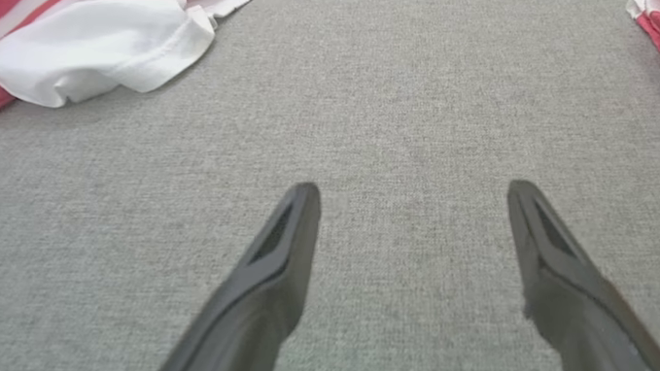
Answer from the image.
Measure the straight-line distance from the spot at pixel column 225, row 150 to the spot at pixel column 173, row 242. Answer in cm. Round it. Tell me briefly.
Answer:
Roughly 5 cm in a straight line.
Tell me how far into the scene the spot at pixel column 496, row 173 sits, measured from the camera. Answer in cm. Round it. Tell me briefly.
Answer:
17 cm from the camera.
In three-dimensional space, how far apart are the spot at pixel column 496, row 173 and the spot at pixel column 41, row 286 (cm)? Round it. Tell me briefly.
Answer:
Estimated: 16 cm.
Of the spot at pixel column 24, row 30 and the spot at pixel column 225, row 150, which lies nearer to the camera? Reply in plain English.
Answer:
The spot at pixel column 225, row 150, by the look of it.
